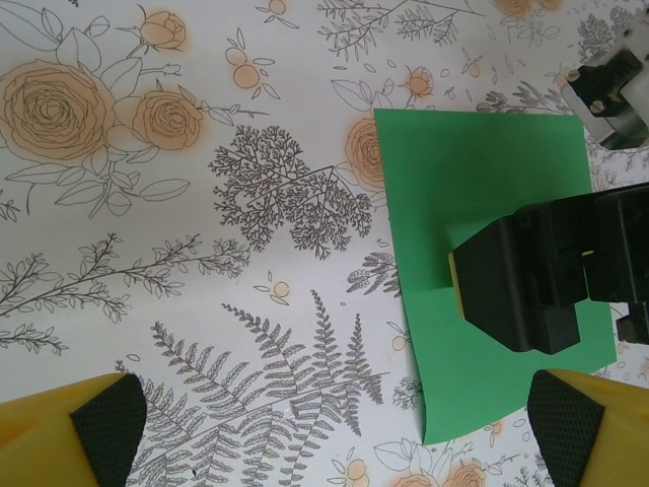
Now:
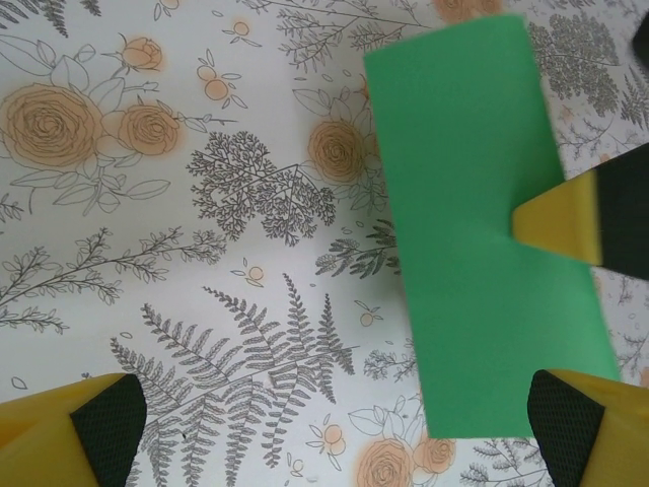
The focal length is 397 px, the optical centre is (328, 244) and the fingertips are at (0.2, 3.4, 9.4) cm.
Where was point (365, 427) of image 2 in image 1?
[391, 462]
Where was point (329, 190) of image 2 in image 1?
[365, 196]
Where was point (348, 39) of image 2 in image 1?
[394, 24]
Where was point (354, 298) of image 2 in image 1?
[387, 319]
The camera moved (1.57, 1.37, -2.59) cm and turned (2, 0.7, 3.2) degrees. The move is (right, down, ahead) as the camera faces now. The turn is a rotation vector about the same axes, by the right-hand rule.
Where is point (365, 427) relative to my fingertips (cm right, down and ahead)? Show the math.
Match in image 1: (391, 462)
Lens distortion: small
Without the rotation = (391, 462) rotated by (-2, -0.7, -3.2) degrees = (400, 476)
Shift in y = 476 - 427 = 49 px
Pixels from centre = 476 - 244 = 232 px
Depth = (focal length × move down - pixels from centre × move ahead) / shift = (397 × 1.37 - 232 × (-2.59)) / 49 = (543.89 - (-600.88)) / 49 = 1144.77 / 49 = 23.4 cm
Right of the camera ≈ 2.2 cm
Down from the camera ≈ 10.9 cm
From the fingertips = (right, down, depth) - fingertips = (2.2, 10.9, 23.4) - (0.2, 3.4, 9.4) = (2.0, 7.5, 14.0) cm
Between the fingers? no
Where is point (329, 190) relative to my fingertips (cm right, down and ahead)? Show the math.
Match in image 1: (365, 196)
Lens distortion: small
Without the rotation = (365, 196) rotated by (-2, -0.7, -3.2) degrees = (358, 208)
Shift in x = 358 - 329 = 29 px
Pixels from centre = 358 - 328 = 30 px
Depth = (focal length × move right - pixels from centre × move ahead) / shift = (397 × 1.57 - 30 × (-2.59)) / 29 = (623.29 - (-77.7)) / 29 = 700.99 / 29 = 24.2 cm
Right of the camera = (x - centre x) × depth / focal length = (329 - 328) × 24.2 / 397 = 0.1 cm
Down from the camera = (y - centre y) × depth / focal length = (190 - 244) × 24.2 / 397 = -3.3 cm
From the fingertips = (right, down, depth) - fingertips = (0.1, -3.3, 24.2) - (0.2, 3.4, 9.4) = (-0.1, -6.7, 14.8) cm
Between the fingers? no
